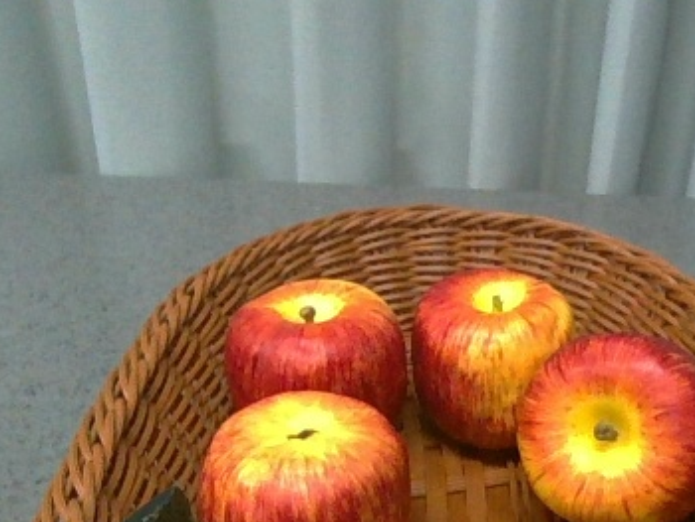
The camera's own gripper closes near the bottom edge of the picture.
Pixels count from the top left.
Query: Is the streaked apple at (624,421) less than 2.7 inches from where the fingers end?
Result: No
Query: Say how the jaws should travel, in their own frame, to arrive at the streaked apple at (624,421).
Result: Right 2.0 inches; down 3.3 inches; forward 5.2 inches
